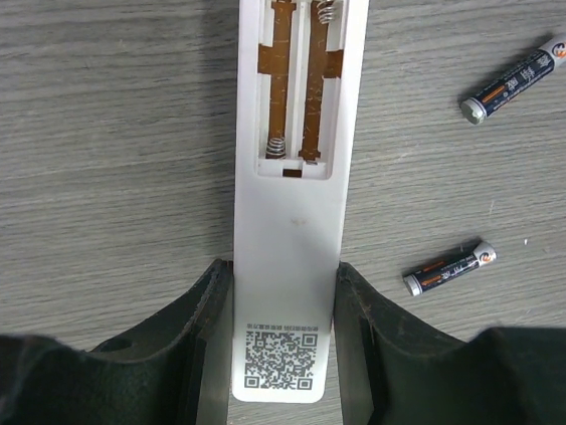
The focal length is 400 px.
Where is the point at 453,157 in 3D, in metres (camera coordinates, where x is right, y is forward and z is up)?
(0.071, 0.162, 0.023)

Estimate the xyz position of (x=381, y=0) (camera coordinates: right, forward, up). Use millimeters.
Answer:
(33, 131, 71)

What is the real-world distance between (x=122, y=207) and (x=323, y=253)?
77 millimetres

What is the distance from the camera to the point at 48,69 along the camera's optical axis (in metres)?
0.124

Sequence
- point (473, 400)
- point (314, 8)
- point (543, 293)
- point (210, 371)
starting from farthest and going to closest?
point (543, 293) → point (314, 8) → point (210, 371) → point (473, 400)

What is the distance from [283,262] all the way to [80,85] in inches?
3.40

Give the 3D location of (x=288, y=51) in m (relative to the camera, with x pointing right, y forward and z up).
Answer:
(0.002, 0.118, 0.048)

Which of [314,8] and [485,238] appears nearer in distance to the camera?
[314,8]

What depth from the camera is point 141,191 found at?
14.7cm

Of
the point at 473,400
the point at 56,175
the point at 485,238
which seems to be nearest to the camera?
the point at 473,400

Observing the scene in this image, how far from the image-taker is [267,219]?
0.415 feet

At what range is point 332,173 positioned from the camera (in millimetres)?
123

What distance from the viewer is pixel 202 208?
154mm

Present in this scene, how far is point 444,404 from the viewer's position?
4.8cm

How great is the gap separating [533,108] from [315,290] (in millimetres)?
118

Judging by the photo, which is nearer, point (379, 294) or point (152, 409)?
point (152, 409)

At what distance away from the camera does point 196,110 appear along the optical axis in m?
0.137

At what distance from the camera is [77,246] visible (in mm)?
152

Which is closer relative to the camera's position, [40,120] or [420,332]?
[420,332]

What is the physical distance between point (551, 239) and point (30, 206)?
9.09 inches

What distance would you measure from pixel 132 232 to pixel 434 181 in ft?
0.410

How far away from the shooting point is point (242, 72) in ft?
0.384

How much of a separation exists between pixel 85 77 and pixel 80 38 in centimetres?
1.1
